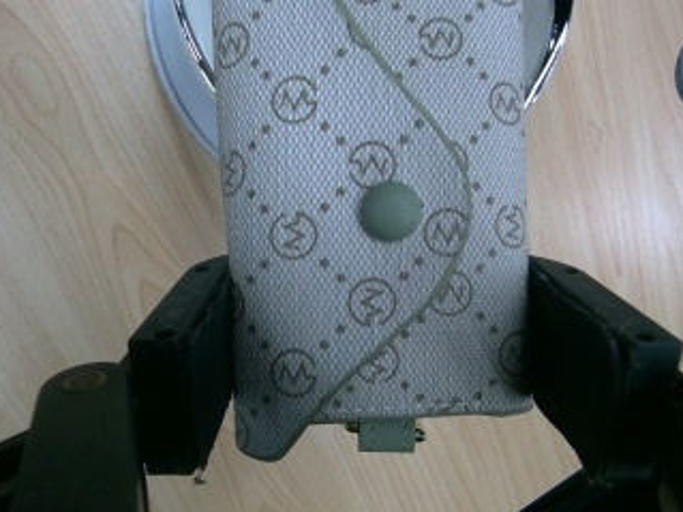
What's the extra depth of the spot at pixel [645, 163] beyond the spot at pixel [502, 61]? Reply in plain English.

The distance from the camera to the spot at pixel [645, 163] exceeds that to the spot at pixel [502, 61] by 9.3 in.

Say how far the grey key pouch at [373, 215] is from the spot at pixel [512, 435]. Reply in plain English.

The real-world distance between the grey key pouch at [373, 215] and the spot at pixel [512, 435] is approximately 11.9 in.

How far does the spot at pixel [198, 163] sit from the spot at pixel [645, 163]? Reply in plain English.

A straight line from the spot at pixel [645, 163] to the spot at pixel [198, 163] would be 11.5 in long.

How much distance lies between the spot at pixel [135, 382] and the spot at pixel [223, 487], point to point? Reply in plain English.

Between the spot at pixel [135, 382] and the spot at pixel [223, 487], the distance is 8.7 in.

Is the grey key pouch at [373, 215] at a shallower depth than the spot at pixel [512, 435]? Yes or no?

yes

